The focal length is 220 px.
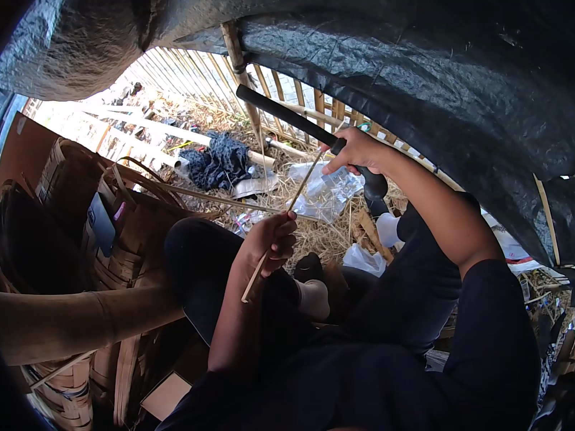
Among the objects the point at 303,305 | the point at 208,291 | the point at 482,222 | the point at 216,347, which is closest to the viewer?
the point at 482,222

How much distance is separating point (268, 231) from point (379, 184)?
0.217 meters

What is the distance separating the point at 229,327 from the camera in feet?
1.094

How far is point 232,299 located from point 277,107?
0.393 m

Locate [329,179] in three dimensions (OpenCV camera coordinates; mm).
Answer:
(216, -188, 1131)

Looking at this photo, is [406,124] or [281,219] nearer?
[281,219]

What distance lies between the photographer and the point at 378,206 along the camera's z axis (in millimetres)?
818

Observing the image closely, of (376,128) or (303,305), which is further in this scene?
(376,128)

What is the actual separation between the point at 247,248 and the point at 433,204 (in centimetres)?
30.6

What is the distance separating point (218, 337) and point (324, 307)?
1.256 feet

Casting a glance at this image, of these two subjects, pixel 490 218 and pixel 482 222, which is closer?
pixel 482 222

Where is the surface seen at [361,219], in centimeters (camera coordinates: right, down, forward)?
(32.1, 1.8, 92.8)

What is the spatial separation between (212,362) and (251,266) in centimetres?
21.4

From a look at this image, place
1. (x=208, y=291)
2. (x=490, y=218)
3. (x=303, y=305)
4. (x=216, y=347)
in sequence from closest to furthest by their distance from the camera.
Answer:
(x=216, y=347) < (x=208, y=291) < (x=303, y=305) < (x=490, y=218)

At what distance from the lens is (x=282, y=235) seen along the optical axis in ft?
1.194

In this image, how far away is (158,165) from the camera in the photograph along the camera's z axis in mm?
1451

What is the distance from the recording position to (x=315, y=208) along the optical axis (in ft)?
3.742

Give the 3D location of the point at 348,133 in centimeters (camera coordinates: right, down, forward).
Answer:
(11.3, -15.3, 38.3)

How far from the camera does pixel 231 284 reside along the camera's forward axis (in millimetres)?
342

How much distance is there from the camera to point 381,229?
786 millimetres

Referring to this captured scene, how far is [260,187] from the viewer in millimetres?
1319

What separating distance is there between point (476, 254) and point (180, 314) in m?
0.560

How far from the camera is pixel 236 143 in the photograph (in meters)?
1.271
